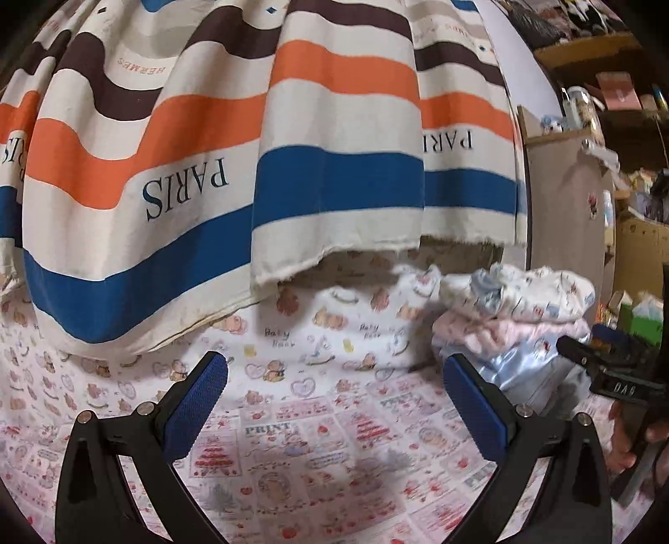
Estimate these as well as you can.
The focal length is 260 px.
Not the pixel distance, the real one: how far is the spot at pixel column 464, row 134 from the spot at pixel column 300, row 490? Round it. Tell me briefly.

It comes to 0.50 meters.

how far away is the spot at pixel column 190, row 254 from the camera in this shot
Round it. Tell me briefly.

It's about 0.24 meters away.

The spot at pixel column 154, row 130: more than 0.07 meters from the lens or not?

Yes

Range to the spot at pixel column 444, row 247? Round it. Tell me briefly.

Maybe 0.52 meters.

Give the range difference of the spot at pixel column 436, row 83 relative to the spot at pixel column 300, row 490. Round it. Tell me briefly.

0.16 meters, approximately.

